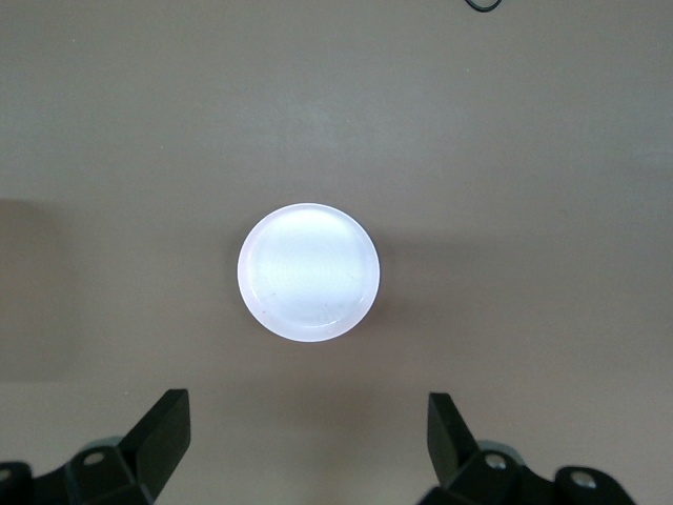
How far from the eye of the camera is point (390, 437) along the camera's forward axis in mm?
587

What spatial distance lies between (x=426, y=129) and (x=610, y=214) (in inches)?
10.68

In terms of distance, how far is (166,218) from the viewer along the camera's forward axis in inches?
21.22

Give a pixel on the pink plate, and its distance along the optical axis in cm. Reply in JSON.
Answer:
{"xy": [307, 271], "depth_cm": 54.1}

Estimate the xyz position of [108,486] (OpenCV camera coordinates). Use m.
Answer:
(-0.055, 0.055, 0.096)

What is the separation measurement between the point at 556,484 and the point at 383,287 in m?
0.46

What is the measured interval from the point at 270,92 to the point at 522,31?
0.32 m

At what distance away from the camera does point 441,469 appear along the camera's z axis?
0.416ft

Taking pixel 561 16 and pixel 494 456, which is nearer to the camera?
pixel 494 456

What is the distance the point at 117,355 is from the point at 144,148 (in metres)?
0.29

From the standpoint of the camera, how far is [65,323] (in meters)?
0.56

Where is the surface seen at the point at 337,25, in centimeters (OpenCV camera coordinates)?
(-0.3, -28.2, 49.9)

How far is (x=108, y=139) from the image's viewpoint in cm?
52.2

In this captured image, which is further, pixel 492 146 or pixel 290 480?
pixel 290 480

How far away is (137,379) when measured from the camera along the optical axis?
57.5 cm

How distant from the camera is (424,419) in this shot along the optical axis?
0.58 m

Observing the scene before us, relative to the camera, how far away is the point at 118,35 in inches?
19.74

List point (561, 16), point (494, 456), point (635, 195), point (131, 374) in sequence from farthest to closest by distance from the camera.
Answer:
point (131, 374) > point (635, 195) > point (561, 16) > point (494, 456)
